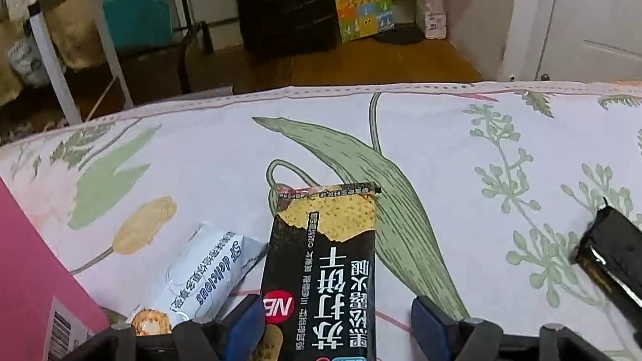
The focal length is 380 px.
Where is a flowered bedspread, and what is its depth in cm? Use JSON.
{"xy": [494, 177], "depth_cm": 22.5}
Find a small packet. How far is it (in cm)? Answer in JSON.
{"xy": [314, 353], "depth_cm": 14.5}
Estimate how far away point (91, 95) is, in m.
1.15
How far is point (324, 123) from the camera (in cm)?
27.6
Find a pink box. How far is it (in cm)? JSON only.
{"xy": [17, 269], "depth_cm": 9.8}
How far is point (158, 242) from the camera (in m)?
0.20
